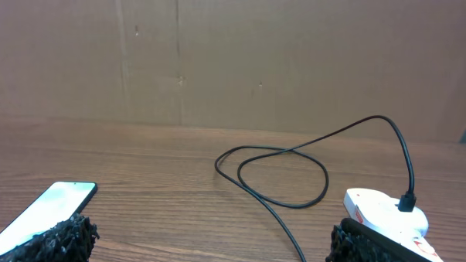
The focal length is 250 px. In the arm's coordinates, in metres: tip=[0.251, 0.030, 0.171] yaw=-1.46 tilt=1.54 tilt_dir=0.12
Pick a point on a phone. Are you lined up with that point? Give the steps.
Phone: at (62, 200)
Where the gripper would land if lowered straight down: below the image
Gap right in the image ≈ -0.228 m
Gap up in the image ≈ 0.217 m
Image right, in the arm's axes = (cos(yaw), sin(yaw)) = (cos(-1.46), sin(-1.46)) = (0.111, -0.994)
Image up, in the arm's axes = (-sin(yaw), cos(yaw)) = (0.994, 0.111)
Move = gap right × image right + gap up × image up = -0.228 × (0.111, -0.994) + 0.217 × (0.994, 0.111) = (0.190, 0.251) m
Goal = tip + move = (0.251, 0.030) + (0.190, 0.251) = (0.441, 0.281) m
Distance to move = √(0.190² + 0.251²) = 0.315 m
Lined up (within 0.02 m)? 0.315 ≥ 0.02, so no
